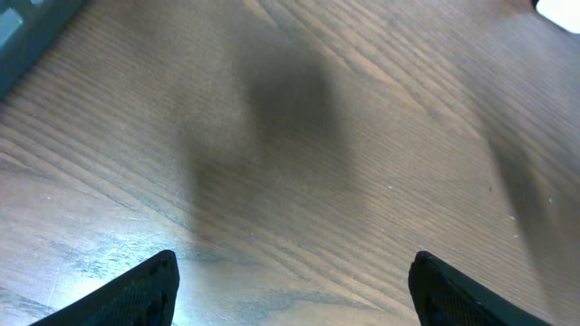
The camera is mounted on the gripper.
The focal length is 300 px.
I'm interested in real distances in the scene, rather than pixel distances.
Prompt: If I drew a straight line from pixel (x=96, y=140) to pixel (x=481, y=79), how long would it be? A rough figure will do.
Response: 361 mm.

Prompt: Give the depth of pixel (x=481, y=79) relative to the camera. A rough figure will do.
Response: 310 mm.

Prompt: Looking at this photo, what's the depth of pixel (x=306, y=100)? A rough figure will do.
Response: 248 mm.

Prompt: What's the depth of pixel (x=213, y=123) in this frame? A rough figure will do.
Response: 223 mm.

